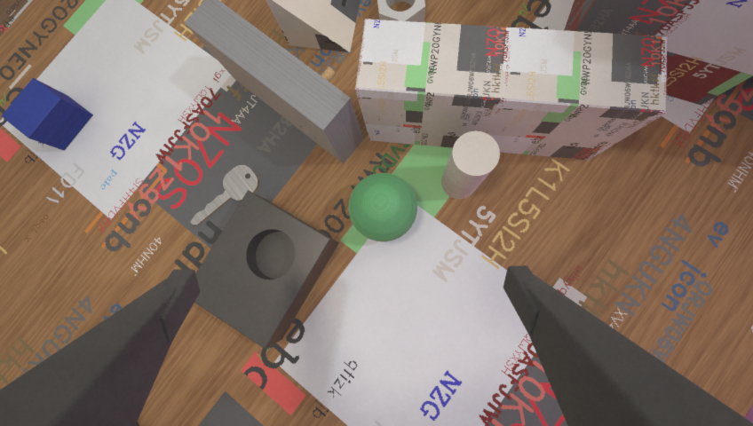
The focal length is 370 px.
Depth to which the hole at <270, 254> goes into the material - 1.4 cm
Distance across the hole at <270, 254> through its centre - 3.0 cm
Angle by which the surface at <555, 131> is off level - 90 degrees
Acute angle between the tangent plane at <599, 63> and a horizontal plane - 0 degrees
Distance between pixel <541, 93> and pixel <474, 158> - 4.3 cm
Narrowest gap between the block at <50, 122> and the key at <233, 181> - 11.6 cm
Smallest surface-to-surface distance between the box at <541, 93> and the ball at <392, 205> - 2.8 cm
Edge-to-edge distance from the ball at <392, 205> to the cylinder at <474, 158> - 2.1 cm
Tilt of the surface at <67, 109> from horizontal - 90 degrees
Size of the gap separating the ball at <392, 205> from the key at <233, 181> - 7.2 cm
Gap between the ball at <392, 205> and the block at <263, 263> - 1.6 cm
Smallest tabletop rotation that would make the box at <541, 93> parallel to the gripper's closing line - 8 degrees
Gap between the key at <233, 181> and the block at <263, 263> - 0.9 cm
